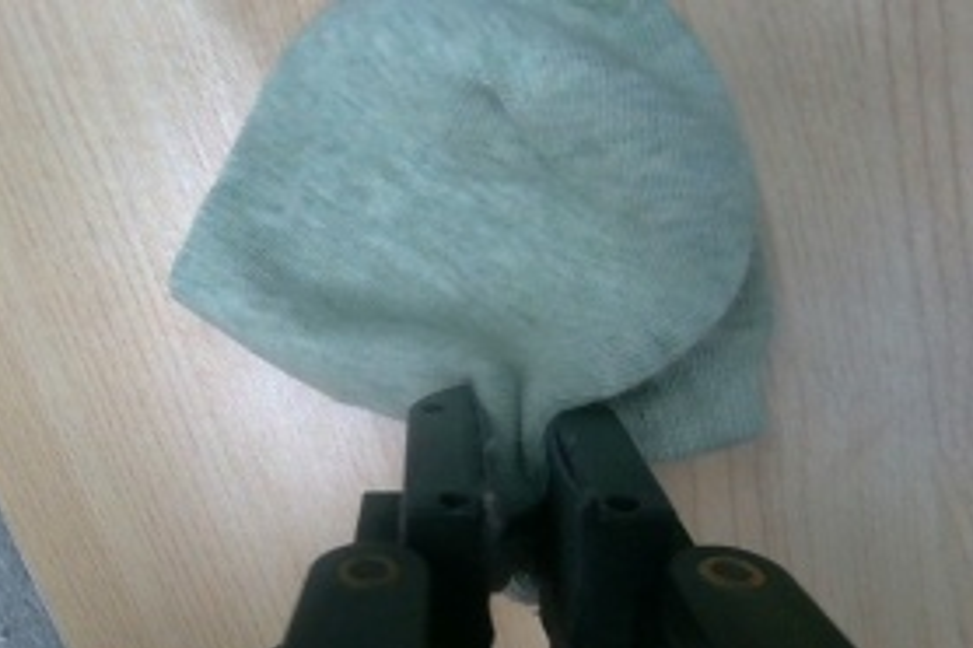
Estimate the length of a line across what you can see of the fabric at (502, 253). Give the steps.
True size ≈ 7.0 cm
Opposite edges: (183, 253), (757, 253)
Size in the image = 757 - 183 = 574 px
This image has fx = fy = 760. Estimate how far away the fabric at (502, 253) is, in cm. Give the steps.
Depth = focal length · true size / size in the image = 760 · 7.0 / 574 = 9.3 cm
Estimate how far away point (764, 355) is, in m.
0.121
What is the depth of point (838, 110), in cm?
11.6
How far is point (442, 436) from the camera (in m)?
0.089
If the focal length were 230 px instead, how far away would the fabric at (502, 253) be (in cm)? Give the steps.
Depth = focal length · true size / size in the image = 230 · 7.0 / 574 = 2.8 cm
